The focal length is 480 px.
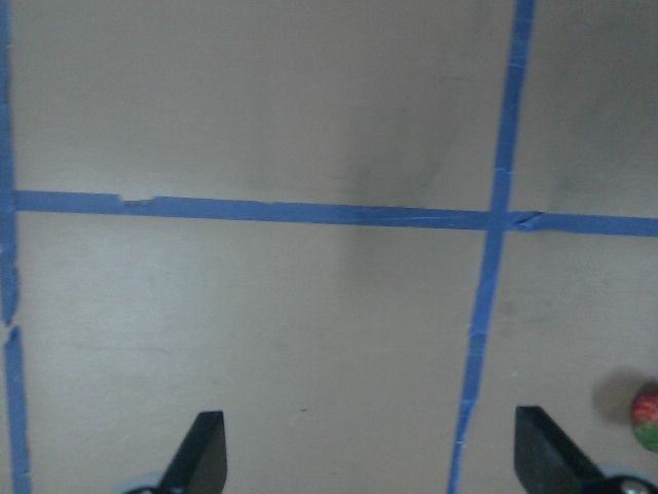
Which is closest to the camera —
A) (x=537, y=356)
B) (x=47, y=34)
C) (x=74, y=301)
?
(x=47, y=34)

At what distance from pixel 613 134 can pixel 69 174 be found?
27.1cm

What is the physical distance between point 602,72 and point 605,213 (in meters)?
0.071

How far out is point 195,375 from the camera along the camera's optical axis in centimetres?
25.3

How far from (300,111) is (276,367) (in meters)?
0.133

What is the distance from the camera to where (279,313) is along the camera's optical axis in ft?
0.819

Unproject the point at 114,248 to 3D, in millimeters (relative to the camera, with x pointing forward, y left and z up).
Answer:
(237, 107, 0)

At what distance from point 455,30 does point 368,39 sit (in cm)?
4.2

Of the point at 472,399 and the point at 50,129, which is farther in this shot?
the point at 472,399

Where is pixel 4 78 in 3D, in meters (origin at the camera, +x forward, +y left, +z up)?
(0.218, 0.150, 0.078)

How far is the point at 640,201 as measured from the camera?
251 mm

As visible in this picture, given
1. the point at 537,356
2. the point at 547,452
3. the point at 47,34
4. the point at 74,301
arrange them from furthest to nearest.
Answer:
1. the point at 537,356
2. the point at 74,301
3. the point at 47,34
4. the point at 547,452

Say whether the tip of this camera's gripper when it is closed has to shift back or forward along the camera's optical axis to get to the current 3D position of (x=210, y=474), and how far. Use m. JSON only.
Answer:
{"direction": "back", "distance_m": 0.031}

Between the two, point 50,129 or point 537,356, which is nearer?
point 50,129

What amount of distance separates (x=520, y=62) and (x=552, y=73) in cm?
1.7

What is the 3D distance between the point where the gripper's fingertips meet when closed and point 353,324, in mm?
95

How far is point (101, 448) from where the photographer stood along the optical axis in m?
0.258

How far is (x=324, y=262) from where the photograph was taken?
0.806 ft

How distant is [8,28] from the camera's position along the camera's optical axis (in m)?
0.214

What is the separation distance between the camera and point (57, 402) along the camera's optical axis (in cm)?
25.1

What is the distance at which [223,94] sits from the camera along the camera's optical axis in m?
0.226

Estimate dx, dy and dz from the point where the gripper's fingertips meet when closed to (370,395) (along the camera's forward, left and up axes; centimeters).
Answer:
(10.2, -1.0, -2.3)

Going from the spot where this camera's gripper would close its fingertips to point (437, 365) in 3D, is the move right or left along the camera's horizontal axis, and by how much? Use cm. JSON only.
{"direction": "right", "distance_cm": 4.6}

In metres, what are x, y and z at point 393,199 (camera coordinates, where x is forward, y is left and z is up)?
(0.242, -0.032, 0.025)

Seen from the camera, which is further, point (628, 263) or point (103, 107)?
point (628, 263)

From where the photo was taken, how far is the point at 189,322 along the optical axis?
0.247 metres

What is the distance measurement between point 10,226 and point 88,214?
0.125 ft
